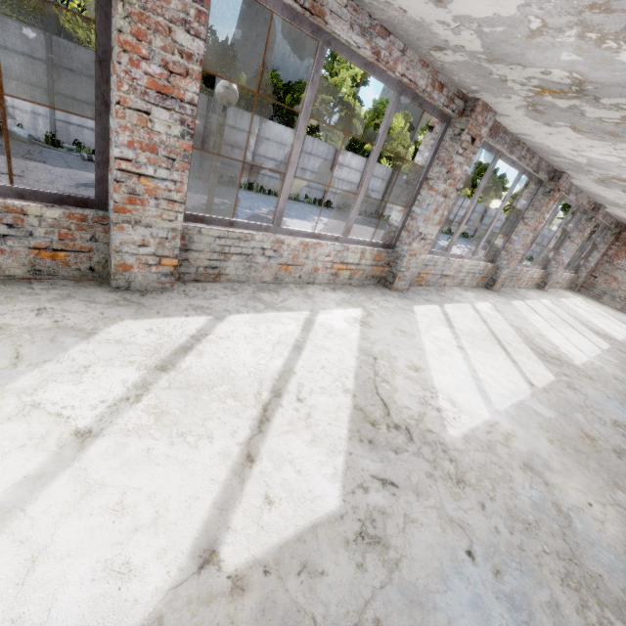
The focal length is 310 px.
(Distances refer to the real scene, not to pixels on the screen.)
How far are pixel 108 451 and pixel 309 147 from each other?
2110 cm

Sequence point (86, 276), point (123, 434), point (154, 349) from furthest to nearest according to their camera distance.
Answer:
point (86, 276)
point (154, 349)
point (123, 434)

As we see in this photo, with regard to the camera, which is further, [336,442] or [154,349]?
[154,349]

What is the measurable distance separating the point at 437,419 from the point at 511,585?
1.29 meters

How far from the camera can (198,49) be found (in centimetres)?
253

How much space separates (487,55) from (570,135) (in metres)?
2.61

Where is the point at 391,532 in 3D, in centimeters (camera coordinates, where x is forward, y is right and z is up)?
(188, 47, -132)

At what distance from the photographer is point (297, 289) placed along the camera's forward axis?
4648 mm

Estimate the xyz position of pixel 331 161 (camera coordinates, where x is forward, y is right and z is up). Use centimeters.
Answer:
(2103, 122, 1015)

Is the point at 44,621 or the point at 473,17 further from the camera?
the point at 473,17

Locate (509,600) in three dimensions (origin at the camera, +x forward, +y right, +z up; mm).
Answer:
(1755, 1100, -1610)

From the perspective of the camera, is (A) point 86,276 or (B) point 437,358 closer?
(A) point 86,276

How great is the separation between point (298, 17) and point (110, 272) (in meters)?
3.13

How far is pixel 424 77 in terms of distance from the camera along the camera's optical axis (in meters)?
4.09

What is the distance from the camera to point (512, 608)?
5.64 feet

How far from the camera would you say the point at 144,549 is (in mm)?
1449

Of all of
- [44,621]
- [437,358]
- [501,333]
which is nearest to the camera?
[44,621]

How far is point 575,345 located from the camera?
662cm

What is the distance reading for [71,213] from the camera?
281 centimetres

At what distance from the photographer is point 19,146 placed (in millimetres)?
10656

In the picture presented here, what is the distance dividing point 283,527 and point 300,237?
3590mm

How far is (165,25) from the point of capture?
236 centimetres

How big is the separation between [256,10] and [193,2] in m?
99.0
